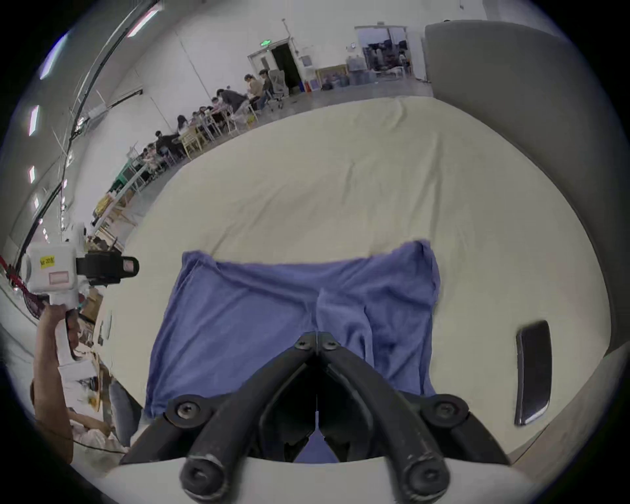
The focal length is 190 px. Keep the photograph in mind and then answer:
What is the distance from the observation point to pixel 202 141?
4.085 m

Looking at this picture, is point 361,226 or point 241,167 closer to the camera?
point 361,226

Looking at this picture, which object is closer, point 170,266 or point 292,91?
point 170,266

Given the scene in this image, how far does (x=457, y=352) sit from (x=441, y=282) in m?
0.102

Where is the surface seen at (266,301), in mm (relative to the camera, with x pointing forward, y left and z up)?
(289, 78, -80)

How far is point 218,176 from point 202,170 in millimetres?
301

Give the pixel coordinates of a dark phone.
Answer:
[533, 373]

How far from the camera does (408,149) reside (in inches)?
16.37

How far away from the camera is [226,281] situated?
1.105ft

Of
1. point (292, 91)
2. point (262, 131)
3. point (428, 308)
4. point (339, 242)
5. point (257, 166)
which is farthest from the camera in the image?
point (292, 91)

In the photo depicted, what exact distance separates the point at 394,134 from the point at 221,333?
0.694m

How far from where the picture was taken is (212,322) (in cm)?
29.2

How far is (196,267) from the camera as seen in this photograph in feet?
1.276

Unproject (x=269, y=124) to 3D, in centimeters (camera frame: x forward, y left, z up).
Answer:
(96.5, 28.3, 79.3)

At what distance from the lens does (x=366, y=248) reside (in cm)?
29.2

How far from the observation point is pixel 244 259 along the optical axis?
14.01 inches

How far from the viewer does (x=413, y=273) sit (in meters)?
0.244

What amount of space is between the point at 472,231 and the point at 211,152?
1468 mm
